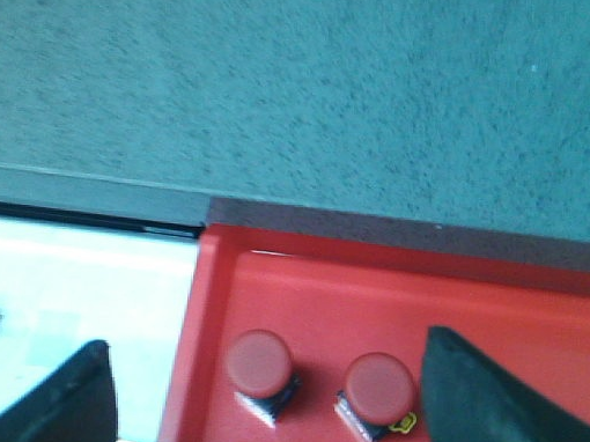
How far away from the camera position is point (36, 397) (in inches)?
3.46

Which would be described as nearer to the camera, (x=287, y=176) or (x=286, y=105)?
(x=287, y=176)

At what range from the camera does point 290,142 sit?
1.204 ft

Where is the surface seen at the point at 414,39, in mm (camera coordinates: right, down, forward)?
(84, -128, 411)

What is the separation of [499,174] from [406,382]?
0.140 metres

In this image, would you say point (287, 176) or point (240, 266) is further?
point (240, 266)

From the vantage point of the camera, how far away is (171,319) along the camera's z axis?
408mm

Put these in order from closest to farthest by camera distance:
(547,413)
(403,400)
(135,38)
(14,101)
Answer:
(547,413)
(403,400)
(14,101)
(135,38)

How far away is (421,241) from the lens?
36.5cm

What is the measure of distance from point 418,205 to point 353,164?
0.047 meters

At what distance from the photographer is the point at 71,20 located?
0.417 metres

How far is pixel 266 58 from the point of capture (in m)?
0.402

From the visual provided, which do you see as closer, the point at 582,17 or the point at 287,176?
the point at 287,176

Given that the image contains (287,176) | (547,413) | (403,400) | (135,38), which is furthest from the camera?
(135,38)

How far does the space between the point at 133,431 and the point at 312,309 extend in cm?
14.6

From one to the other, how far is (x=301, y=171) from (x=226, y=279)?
10.5 centimetres

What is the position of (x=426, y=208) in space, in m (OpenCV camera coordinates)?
(0.078, -0.007, 0.346)

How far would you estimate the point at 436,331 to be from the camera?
11.2 centimetres

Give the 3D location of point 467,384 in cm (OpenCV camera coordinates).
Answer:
(2.8, 2.6, 9.3)

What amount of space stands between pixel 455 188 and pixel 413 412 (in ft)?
0.484

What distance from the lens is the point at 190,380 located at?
0.358 meters

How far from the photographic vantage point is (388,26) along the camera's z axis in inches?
16.43

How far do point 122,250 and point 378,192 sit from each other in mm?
206
